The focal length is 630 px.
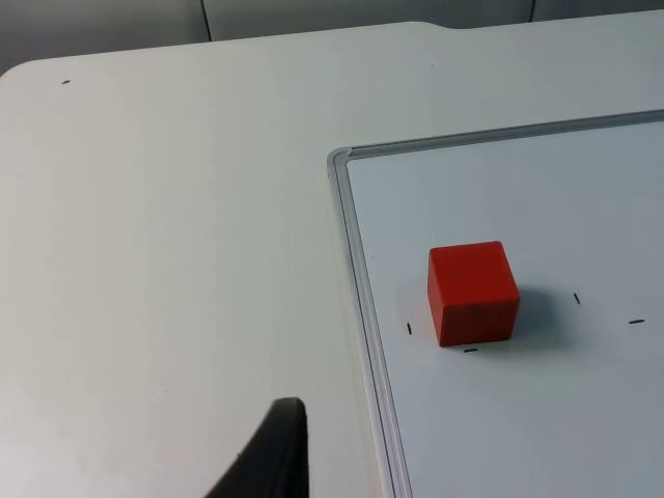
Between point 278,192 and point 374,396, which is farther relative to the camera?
point 278,192

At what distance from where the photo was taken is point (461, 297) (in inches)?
15.95

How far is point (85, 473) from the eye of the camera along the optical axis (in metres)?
0.403

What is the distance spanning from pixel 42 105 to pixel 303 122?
283 mm

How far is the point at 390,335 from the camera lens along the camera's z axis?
1.485ft

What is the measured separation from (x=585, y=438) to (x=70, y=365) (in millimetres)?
349

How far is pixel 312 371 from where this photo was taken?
17.38 inches

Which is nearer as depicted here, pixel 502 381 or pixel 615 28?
pixel 502 381

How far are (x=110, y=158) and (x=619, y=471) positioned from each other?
1.639 ft

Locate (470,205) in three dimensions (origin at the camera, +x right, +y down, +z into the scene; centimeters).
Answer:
(11.3, -4.6, 53.4)

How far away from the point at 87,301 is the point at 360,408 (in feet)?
0.753

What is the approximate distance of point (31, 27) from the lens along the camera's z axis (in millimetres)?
768

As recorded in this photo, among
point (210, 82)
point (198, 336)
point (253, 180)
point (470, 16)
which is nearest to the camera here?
point (198, 336)

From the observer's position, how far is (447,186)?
55.1 cm

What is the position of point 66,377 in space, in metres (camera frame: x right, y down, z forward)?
(-0.188, 0.082, 0.450)

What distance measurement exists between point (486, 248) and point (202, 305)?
21.4cm

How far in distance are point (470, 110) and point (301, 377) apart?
336mm

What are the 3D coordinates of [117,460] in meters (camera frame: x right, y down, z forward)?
(-0.138, 0.127, 0.408)

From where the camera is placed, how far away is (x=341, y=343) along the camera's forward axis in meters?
0.455

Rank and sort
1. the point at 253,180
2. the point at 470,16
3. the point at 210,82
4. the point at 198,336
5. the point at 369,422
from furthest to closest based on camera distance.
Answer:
the point at 470,16 → the point at 210,82 → the point at 253,180 → the point at 198,336 → the point at 369,422

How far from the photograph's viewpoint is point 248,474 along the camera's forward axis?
84mm

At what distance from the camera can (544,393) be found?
415mm

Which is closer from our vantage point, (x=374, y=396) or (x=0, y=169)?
(x=374, y=396)
